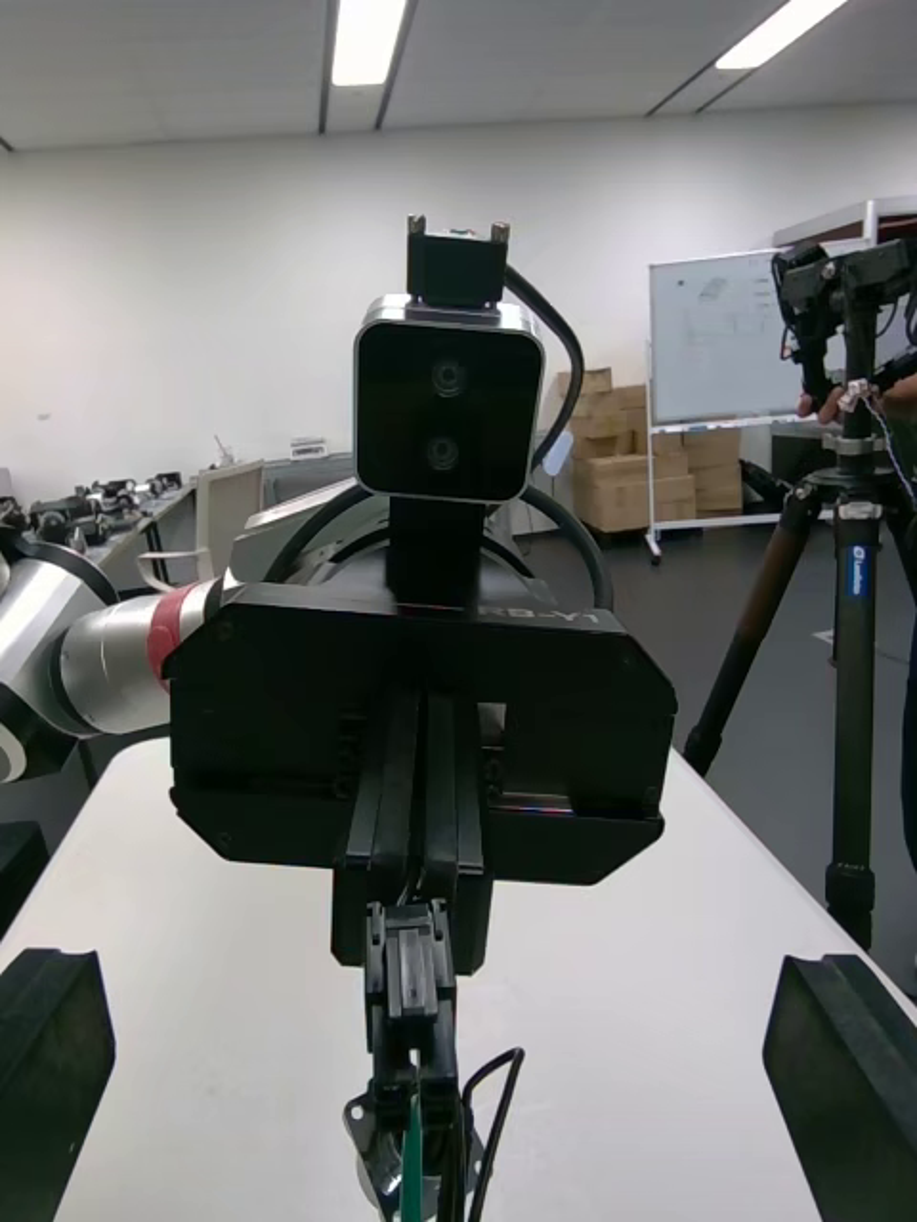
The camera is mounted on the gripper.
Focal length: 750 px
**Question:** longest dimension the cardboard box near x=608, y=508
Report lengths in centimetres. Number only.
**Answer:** 48.2

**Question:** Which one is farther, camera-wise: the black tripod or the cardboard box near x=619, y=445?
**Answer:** cardboard box

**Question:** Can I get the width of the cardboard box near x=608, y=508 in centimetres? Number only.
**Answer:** 28.3

